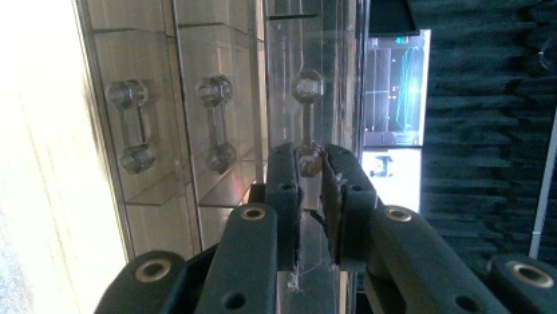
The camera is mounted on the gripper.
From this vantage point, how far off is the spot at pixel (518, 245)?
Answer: 74.5 in
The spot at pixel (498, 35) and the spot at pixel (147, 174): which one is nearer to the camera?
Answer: The spot at pixel (147, 174)
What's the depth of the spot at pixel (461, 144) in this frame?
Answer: 69.9 in
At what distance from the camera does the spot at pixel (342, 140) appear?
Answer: 4.3 in
